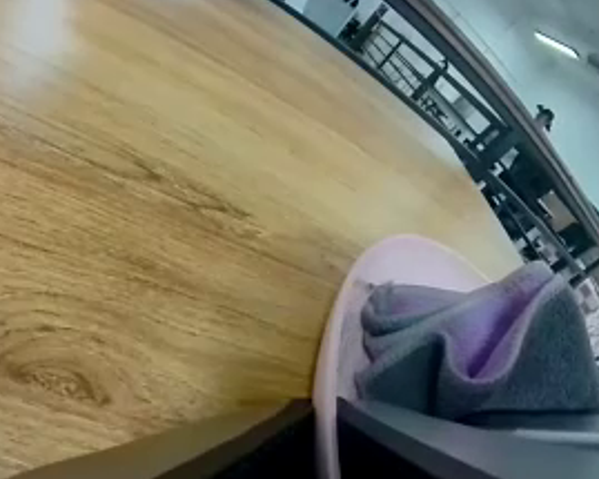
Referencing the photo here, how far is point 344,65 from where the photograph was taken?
0.591 m

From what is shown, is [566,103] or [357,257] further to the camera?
[566,103]

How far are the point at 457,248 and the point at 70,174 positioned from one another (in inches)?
13.58

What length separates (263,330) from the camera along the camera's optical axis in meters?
0.132

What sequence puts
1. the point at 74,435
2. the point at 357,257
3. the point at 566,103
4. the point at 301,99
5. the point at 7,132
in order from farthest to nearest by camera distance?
1. the point at 566,103
2. the point at 301,99
3. the point at 357,257
4. the point at 7,132
5. the point at 74,435

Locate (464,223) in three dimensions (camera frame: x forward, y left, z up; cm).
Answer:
(42.6, -22.3, 2.1)

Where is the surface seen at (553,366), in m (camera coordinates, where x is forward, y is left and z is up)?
(0.111, -0.101, -0.052)

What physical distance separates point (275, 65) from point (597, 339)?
2.562 m

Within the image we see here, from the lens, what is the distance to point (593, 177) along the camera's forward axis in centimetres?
383.1

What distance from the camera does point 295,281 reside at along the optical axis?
0.525 feet

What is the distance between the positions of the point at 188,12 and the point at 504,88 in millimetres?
925

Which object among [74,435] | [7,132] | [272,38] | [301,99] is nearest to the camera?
[74,435]

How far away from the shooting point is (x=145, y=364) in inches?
3.81

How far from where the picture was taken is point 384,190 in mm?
305

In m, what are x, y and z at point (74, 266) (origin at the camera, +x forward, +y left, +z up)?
(0.100, 0.074, -0.009)

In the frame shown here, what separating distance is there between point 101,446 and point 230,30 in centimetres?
38.4

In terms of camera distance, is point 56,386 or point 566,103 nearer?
point 56,386

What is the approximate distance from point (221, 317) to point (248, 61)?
0.893ft

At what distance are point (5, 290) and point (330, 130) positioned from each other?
290 mm

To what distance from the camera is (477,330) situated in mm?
121

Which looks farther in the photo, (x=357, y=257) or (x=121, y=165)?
(x=357, y=257)

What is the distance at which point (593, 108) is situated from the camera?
374.4 centimetres

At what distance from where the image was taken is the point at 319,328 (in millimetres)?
151
